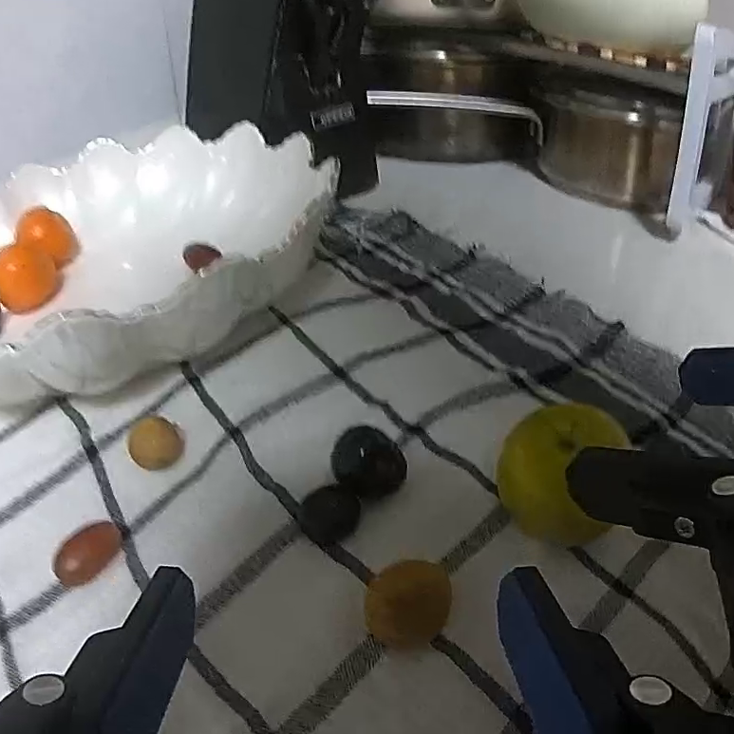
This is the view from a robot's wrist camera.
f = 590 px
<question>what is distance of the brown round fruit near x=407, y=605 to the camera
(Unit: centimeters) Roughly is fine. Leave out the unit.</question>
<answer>16</answer>
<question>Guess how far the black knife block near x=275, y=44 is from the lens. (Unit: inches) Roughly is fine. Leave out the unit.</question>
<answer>13</answer>
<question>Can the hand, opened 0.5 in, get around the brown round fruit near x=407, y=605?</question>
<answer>Nope.</answer>
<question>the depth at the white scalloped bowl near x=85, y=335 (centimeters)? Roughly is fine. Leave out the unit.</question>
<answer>20</answer>
